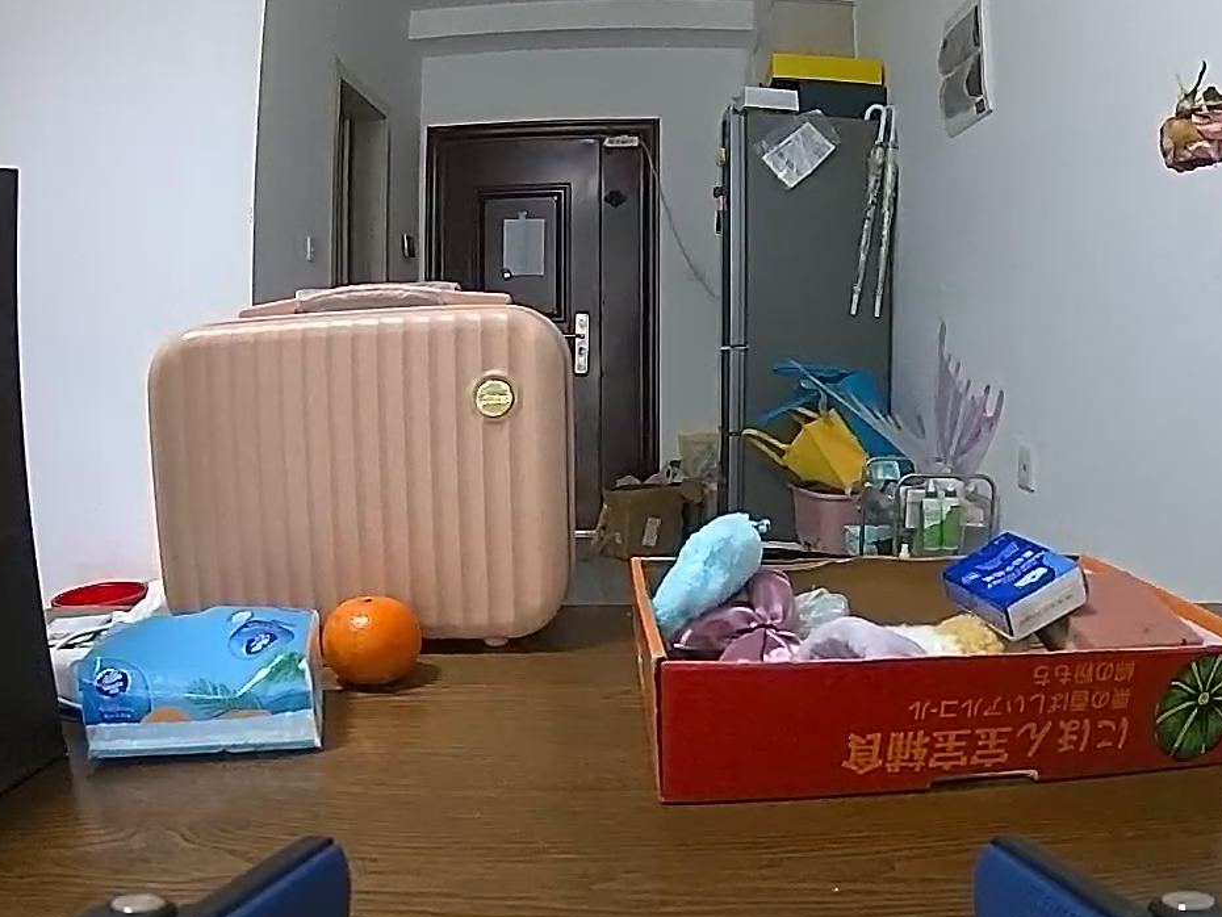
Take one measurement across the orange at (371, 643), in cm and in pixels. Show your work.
Actual size ≈ 5.9 cm
Endpoints: (371, 595), (371, 689)
Apparent size = 689 − 595 = 94 px
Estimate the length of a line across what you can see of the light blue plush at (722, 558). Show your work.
Actual size ≈ 7.7 cm
Endpoints: (653, 611), (760, 530)
Apparent size = √((760 − 653)² + (611 − 530)²) = 134 px
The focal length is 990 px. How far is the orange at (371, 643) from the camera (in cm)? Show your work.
Distance from the camera = focal length × actual size ÷ apparent size = 990 × 5.9 ÷ 94 = 62.1 cm
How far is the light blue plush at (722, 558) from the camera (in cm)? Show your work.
Distance from the camera = focal length × actual size ÷ apparent size = 990 × 7.7 ÷ 134 = 56.9 cm
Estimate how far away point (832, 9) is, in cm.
342.2
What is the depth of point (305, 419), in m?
0.633
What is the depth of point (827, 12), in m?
3.434
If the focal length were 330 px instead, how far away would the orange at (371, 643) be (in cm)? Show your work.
Distance from the camera = focal length × actual size ÷ apparent size = 330 × 5.9 ÷ 94 = 20.7 cm
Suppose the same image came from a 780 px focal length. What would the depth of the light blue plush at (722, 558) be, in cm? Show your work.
Distance from the camera = focal length × actual size ÷ apparent size = 780 × 7.7 ÷ 134 = 44.8 cm
